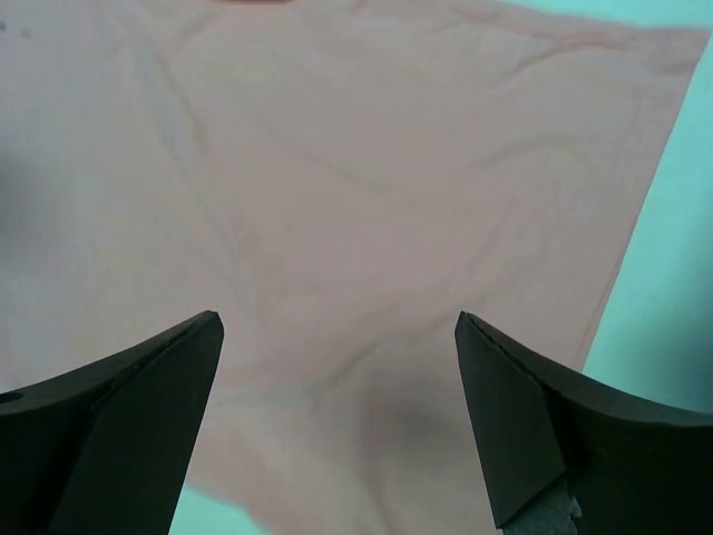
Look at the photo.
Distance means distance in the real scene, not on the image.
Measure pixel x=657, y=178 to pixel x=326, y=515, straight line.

About 34.1 cm, straight-line.

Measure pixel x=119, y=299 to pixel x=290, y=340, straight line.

About 16.0 cm, straight-line.

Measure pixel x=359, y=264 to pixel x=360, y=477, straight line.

About 16.1 cm, straight-line.

